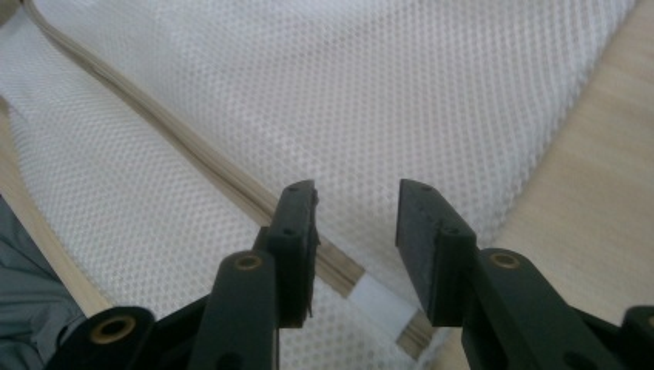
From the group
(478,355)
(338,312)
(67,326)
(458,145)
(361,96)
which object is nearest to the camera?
(478,355)

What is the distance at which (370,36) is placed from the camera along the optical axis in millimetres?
185

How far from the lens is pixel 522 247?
0.440 ft

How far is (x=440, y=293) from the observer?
0.076m

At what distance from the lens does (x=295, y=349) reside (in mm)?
115

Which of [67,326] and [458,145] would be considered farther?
[67,326]

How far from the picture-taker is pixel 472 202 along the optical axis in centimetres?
13.9

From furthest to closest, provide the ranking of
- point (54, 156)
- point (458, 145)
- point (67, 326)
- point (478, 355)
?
point (67, 326)
point (54, 156)
point (458, 145)
point (478, 355)

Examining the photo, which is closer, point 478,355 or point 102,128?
point 478,355

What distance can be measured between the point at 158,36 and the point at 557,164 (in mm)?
237

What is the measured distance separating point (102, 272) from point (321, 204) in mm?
119

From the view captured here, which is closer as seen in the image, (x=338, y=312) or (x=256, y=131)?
(x=338, y=312)

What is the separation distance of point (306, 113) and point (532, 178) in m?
0.110

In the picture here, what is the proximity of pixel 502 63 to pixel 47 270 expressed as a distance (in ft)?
1.119

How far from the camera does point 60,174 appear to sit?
0.199 m

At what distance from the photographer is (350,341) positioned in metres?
0.119

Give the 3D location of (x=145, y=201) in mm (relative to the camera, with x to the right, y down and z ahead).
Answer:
(-97, 9, 179)

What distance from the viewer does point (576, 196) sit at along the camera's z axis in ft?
0.447

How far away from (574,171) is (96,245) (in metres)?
0.233

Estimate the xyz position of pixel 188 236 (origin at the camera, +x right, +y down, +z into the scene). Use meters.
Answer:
(-0.068, 0.026, 0.165)

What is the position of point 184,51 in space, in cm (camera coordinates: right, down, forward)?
(-8.6, -8.1, 20.3)

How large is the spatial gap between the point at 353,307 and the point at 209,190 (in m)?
0.095

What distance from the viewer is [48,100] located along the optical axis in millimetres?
227
